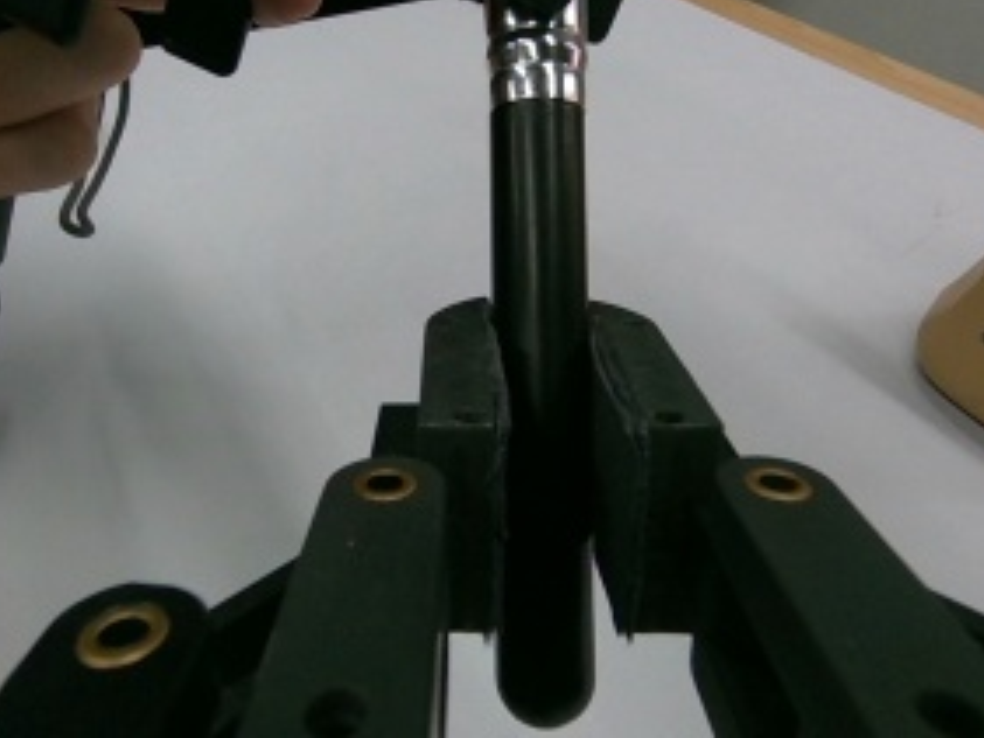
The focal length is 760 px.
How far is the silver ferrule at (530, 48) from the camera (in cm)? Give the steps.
Real size: about 1.1 cm
Edges: (488, 48), (586, 48)
Size in pixels = 586 - 488 = 98 px
Depth = focal length * real size / size in pixels = 760 * 1.1 / 98 = 8.5 cm
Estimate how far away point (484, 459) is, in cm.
6.9
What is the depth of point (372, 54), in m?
0.468
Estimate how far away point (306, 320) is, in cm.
28.0
